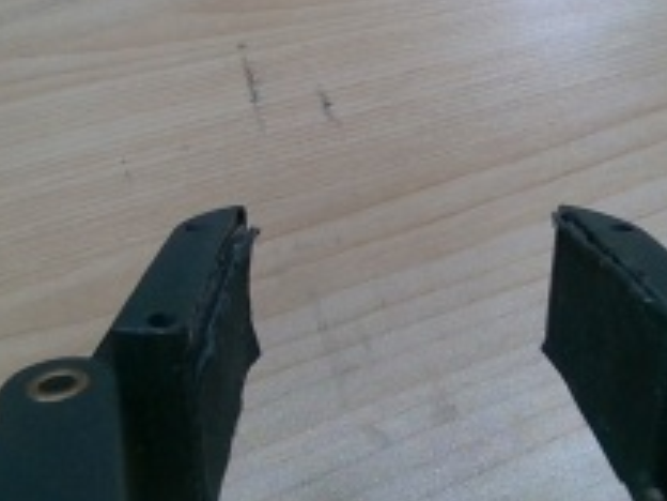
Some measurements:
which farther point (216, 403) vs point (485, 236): point (485, 236)
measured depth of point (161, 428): 0.078 metres
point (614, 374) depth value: 0.089 metres
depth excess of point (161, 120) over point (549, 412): 0.060 metres
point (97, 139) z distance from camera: 0.215 metres
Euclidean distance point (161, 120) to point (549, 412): 0.142 metres
